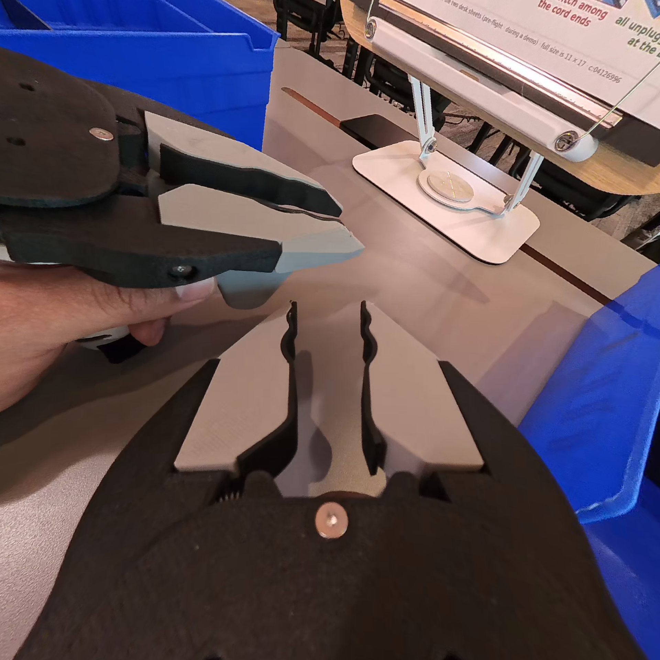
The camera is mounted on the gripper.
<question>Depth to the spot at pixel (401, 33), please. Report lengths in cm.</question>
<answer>Approximately 22.6 cm.</answer>
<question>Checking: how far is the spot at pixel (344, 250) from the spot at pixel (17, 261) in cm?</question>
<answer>Approximately 11.2 cm.</answer>
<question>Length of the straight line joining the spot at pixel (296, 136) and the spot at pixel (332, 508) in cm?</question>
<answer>Approximately 42.9 cm.</answer>
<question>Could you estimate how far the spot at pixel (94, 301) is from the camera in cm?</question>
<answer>Approximately 9.5 cm.</answer>
